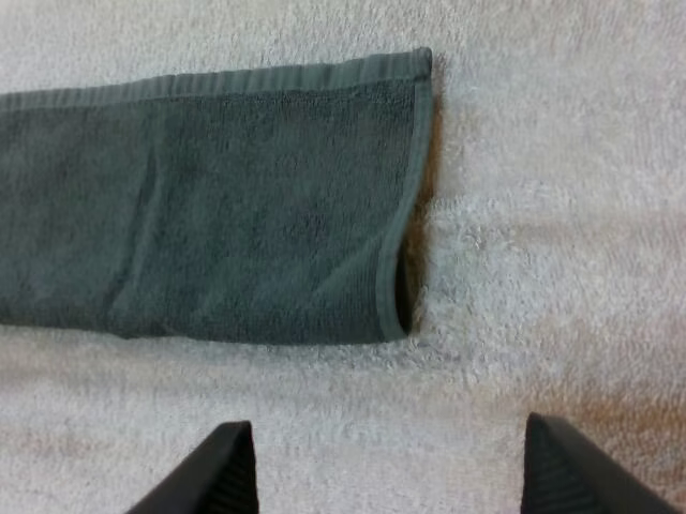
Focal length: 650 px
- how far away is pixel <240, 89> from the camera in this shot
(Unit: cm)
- 33.2 cm
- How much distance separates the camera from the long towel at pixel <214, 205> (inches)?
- 12.7 in
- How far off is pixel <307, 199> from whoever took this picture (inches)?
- 11.9 in
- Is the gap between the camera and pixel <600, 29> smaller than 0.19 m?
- no
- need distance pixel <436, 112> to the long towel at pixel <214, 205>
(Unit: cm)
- 11.6 cm
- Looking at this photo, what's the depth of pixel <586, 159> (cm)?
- 27.4 cm
